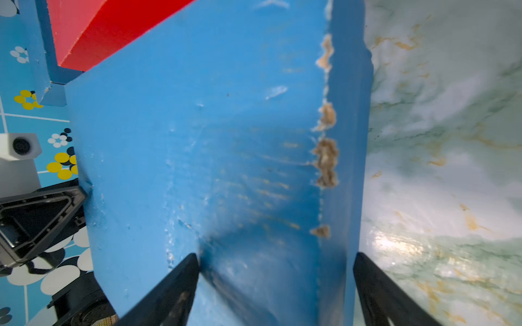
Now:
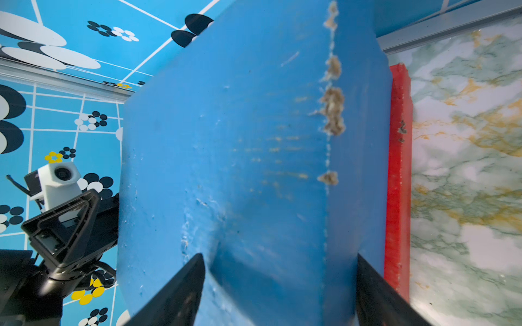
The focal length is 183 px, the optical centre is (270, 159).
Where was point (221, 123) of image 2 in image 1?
moved
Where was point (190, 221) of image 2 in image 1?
moved
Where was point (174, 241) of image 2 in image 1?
moved
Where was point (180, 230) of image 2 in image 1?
moved
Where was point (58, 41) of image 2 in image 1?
out of view
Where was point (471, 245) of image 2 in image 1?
out of view
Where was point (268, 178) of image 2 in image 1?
moved
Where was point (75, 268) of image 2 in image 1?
moved
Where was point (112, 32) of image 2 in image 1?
out of view
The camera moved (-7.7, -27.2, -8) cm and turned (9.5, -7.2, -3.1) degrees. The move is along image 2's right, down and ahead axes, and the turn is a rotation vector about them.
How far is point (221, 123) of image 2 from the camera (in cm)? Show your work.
In image 1: it moved, so can't triangulate
Depth ≈ 8.8 cm
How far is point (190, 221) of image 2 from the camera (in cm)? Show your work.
In image 1: it moved, so can't triangulate
Depth ≈ 10.7 cm
